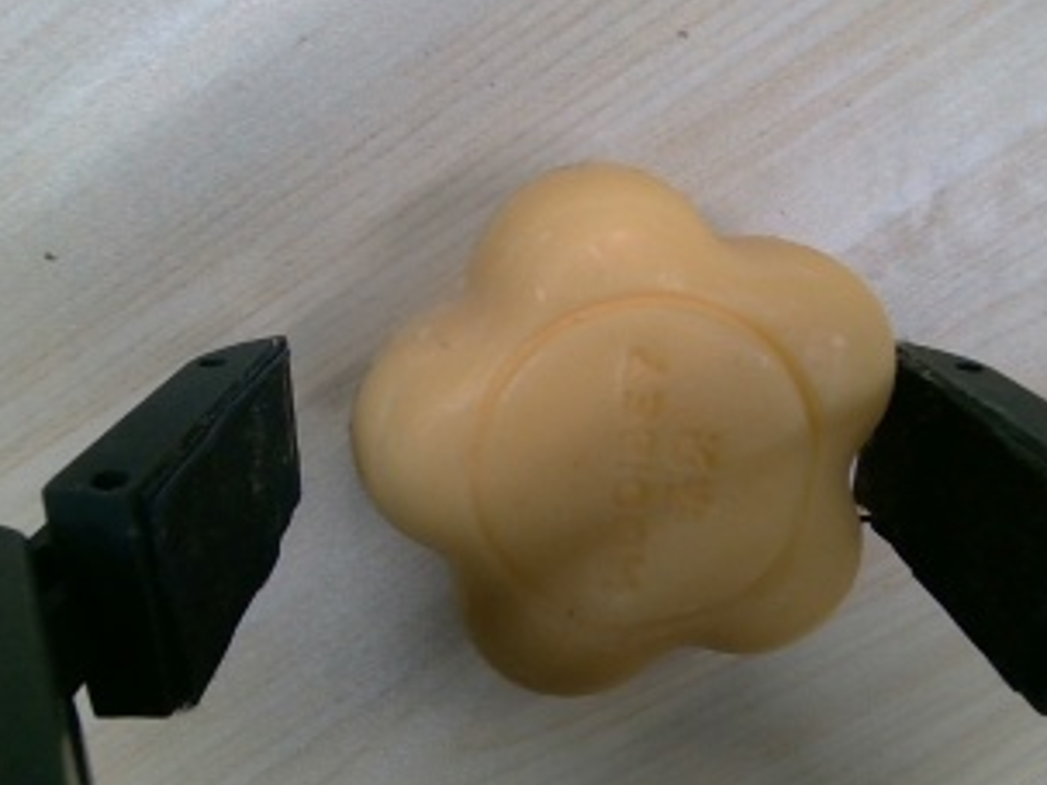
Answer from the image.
<question>Tell me the width of the yellow soap bar in the real world. (Unit: centimetres)</question>
<answer>It measures about 5.5 cm.</answer>
<question>From this vantage point, how far off is the yellow soap bar? (Unit: centimetres)</question>
<answer>I'd estimate 8.2 cm.</answer>
